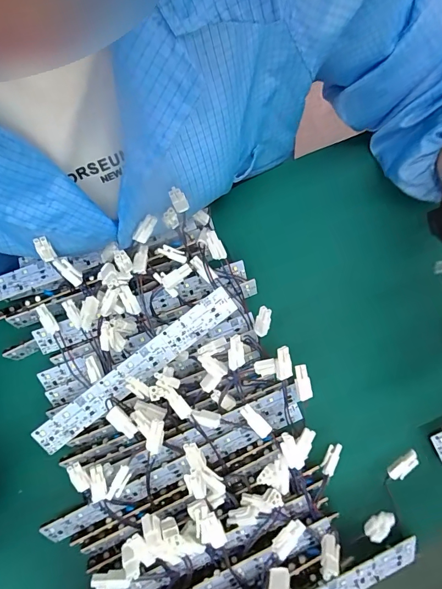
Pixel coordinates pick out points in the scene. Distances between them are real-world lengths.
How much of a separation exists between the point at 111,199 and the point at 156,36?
0.394ft

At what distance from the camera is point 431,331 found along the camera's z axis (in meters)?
0.372

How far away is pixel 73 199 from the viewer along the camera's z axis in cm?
23.6

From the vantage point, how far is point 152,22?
0.573 feet

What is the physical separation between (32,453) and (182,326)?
7.57 inches

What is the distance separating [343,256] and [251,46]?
0.270 metres

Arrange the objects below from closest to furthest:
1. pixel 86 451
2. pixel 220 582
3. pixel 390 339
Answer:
1. pixel 220 582
2. pixel 86 451
3. pixel 390 339

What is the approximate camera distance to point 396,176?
346 millimetres

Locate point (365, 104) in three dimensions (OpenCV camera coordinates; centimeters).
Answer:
(13.3, -17.4, 34.6)

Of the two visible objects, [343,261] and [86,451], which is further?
[343,261]

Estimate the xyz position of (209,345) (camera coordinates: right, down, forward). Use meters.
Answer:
(-0.009, 0.039, 0.284)

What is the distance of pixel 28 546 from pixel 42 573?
2.3 centimetres

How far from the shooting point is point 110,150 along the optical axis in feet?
0.804

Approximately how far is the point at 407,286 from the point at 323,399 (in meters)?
0.161

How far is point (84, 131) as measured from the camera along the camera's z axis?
8.98 inches

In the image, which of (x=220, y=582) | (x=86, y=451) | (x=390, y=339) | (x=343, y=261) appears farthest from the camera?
(x=343, y=261)

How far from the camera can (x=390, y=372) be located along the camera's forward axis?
0.404 m

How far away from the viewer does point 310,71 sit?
0.277 m

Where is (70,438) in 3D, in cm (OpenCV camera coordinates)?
(-12.3, 11.7, 30.8)

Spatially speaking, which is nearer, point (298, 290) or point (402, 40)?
point (402, 40)

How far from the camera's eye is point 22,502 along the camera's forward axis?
327 mm

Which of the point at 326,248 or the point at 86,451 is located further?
the point at 326,248

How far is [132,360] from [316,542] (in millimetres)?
194
